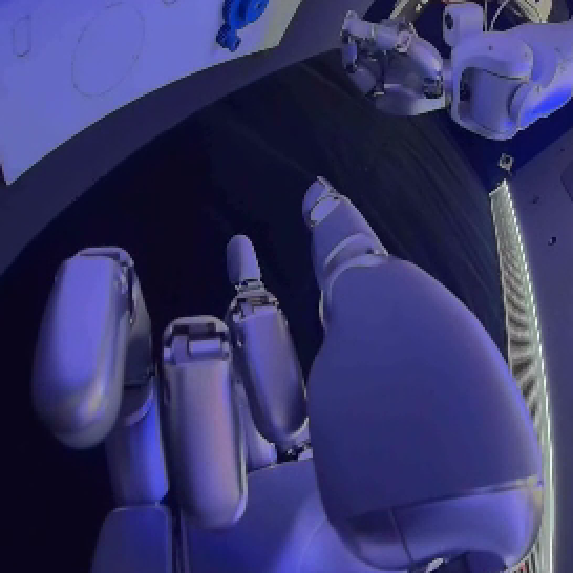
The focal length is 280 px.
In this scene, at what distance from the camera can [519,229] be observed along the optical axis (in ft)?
5.91

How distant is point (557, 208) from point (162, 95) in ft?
8.24

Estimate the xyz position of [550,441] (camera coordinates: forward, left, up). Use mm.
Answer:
(907, -1271, -616)

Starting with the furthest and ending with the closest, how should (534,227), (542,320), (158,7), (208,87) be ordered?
(534,227)
(542,320)
(208,87)
(158,7)

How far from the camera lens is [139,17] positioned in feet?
0.53

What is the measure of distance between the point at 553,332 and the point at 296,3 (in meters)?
1.82

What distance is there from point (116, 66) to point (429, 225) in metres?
1.51

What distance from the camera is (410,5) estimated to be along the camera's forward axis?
127.5cm

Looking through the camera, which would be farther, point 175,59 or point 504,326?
point 504,326

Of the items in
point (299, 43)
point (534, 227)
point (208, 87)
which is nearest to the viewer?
point (208, 87)

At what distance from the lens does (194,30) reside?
8.85 inches

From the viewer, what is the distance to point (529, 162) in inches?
78.88

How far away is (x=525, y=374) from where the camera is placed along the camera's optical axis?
118.4cm

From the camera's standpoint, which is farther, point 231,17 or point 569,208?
point 569,208

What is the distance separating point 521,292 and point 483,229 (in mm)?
579

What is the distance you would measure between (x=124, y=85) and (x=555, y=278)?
2158mm

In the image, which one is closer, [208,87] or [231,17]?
[231,17]

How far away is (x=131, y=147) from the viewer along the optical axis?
0.29 m

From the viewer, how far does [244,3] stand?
23.1 centimetres

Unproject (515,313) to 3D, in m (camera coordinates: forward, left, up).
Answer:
(1.464, -1.491, -0.139)

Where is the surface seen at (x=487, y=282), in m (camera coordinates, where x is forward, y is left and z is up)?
(1.619, -1.369, 0.030)

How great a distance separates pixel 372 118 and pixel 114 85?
150.5 centimetres

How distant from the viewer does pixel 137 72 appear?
0.676 feet
